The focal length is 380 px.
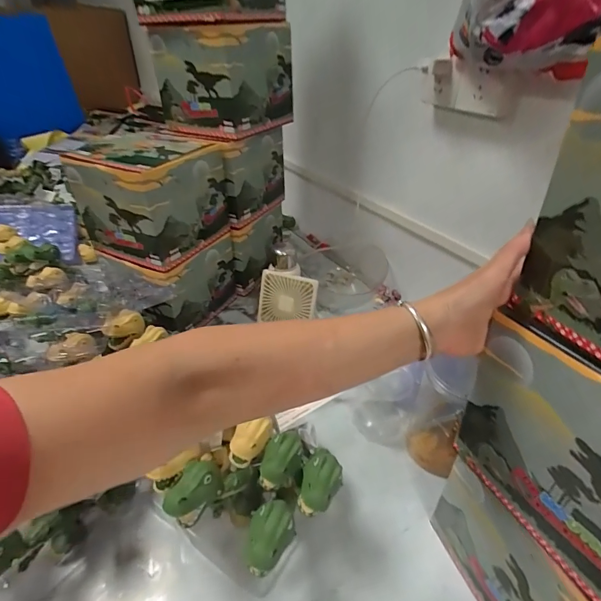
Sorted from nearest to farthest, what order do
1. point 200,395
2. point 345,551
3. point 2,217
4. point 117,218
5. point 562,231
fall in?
1. point 200,395
2. point 562,231
3. point 345,551
4. point 117,218
5. point 2,217

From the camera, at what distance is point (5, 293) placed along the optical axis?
2.206ft

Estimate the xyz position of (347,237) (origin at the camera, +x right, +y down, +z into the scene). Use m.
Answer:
(0.135, -0.180, 1.074)

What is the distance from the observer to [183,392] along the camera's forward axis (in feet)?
0.77

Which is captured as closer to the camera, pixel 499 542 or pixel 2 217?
pixel 499 542

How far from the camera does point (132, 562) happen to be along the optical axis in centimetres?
52.3

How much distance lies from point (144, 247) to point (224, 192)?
211mm

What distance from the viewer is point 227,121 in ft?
2.46

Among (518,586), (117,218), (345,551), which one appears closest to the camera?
(518,586)

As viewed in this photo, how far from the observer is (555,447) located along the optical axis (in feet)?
1.03

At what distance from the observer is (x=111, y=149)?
706 mm

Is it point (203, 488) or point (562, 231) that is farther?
point (203, 488)

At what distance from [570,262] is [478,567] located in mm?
415

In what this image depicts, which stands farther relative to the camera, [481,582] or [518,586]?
[481,582]

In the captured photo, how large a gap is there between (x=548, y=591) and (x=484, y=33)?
665 millimetres

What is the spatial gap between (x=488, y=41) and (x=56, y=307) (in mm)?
795

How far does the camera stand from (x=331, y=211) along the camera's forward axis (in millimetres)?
1202

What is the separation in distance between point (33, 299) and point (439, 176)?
1.06 metres

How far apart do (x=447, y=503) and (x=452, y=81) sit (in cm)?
68.2

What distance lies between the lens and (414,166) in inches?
43.78

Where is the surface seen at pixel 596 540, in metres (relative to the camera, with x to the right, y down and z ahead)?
(0.237, 0.192, 0.300)

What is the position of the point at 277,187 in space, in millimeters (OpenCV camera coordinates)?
(-60, -293, 970)

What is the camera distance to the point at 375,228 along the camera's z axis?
103.4 cm
